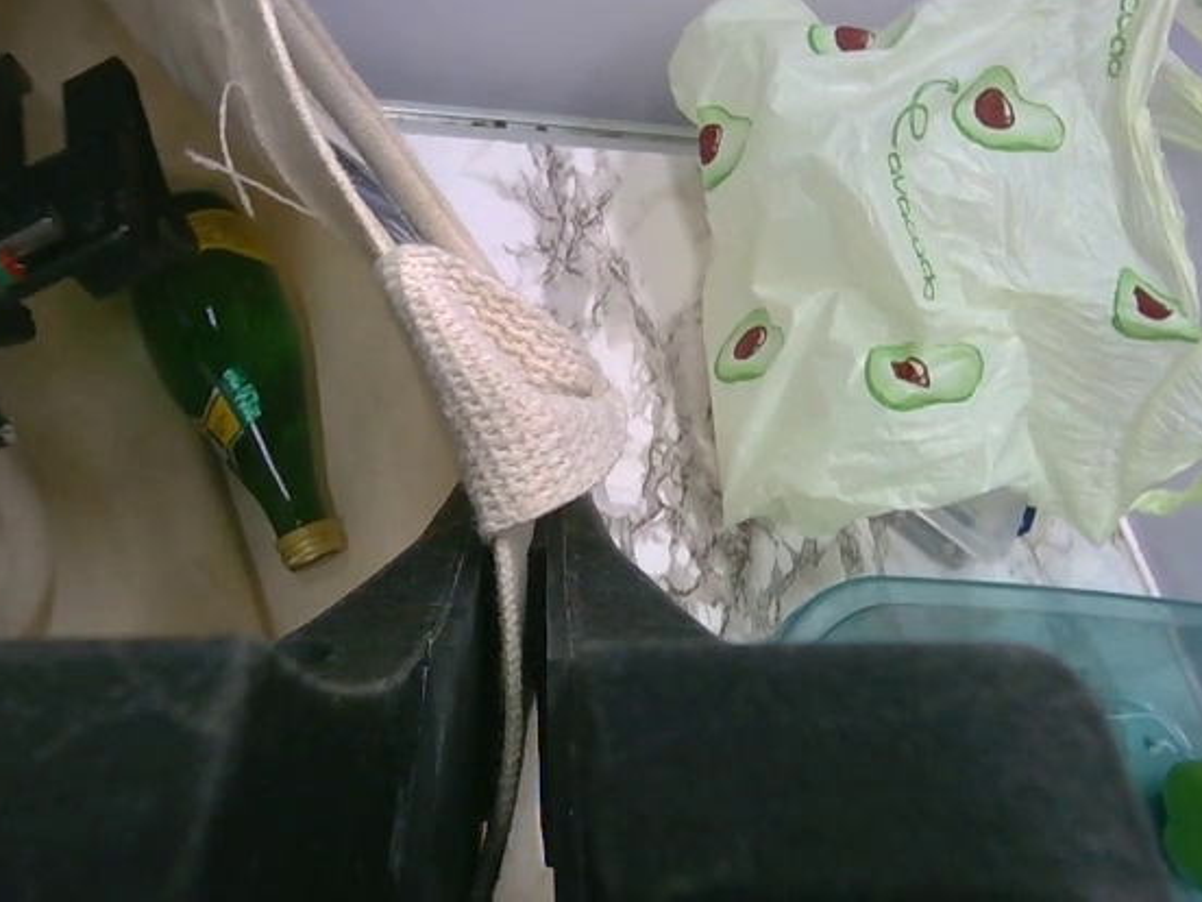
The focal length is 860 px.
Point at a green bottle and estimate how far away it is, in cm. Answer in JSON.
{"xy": [216, 323], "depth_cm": 40.2}
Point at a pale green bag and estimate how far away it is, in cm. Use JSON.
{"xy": [952, 308], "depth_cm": 39.1}
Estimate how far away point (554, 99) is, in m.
0.64
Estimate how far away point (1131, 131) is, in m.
0.40
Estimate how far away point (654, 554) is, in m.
0.47
